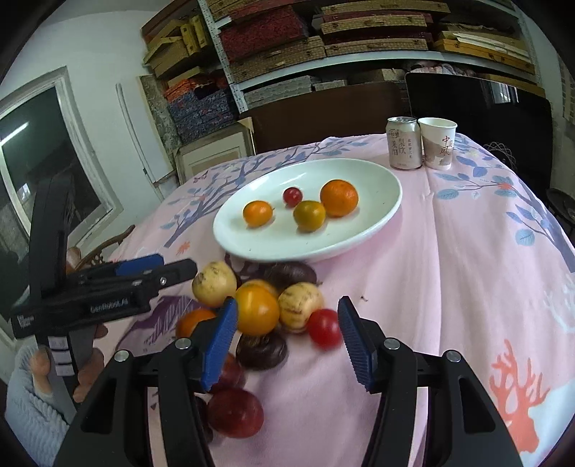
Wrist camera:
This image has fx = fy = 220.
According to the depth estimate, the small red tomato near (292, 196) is three hundred six millimetres from the camera.
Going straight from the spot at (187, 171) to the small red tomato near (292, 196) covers one thousand three hundred sixty-three millimetres.
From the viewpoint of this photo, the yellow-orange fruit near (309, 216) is two hundred forty-eight millimetres away.
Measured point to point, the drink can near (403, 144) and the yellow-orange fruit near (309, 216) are two hundred twenty-seven millimetres apart.
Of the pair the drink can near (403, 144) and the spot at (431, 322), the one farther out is the drink can near (403, 144).
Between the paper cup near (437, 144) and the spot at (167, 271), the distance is four hundred seven millimetres.
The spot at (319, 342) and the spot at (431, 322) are ninety-one millimetres apart.
